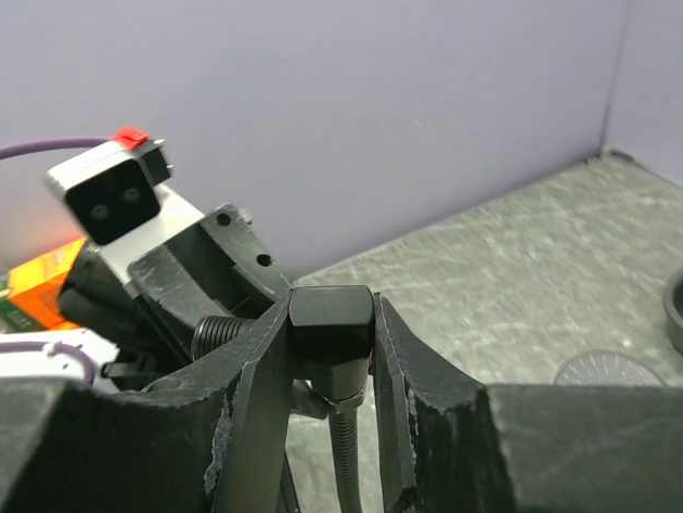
- viewer distance to the spot at column 62, row 126: 20.4 in
- nearer of the spot at column 366, row 149 and the spot at column 257, row 424: the spot at column 257, row 424
- the spot at column 401, row 248 range from camera: 28.4 in
- true distance the spot at column 378, row 200 to the spot at column 366, row 149: 3.9 in
- lens-to-spot at column 611, row 165 distance: 30.0 in
- true distance the spot at column 62, row 126 to the spot at column 611, row 165: 34.2 in
